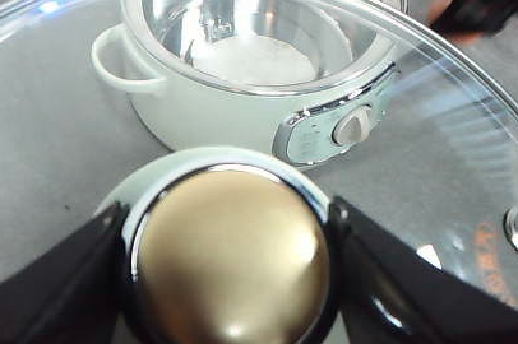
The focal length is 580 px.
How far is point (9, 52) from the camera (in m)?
0.60
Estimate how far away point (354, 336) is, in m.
0.11
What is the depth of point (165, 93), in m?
0.45
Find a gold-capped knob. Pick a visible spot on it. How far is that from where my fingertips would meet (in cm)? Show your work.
Where the fingertips would meet: pixel (227, 218), depth ≈ 13.3 cm
Gold-capped knob: pixel (234, 254), depth ≈ 10.4 cm
Ahead = object depth - fingertip depth = 10.4 - 13.3 = -2.9 cm
Right of the fingertips ≈ 0.1 cm
Down from the fingertips ≈ 0.1 cm
Distance = √(ahead² + right² + down²) = √((-2.9)² + 0.1² + 0.1²) = 2.9 cm
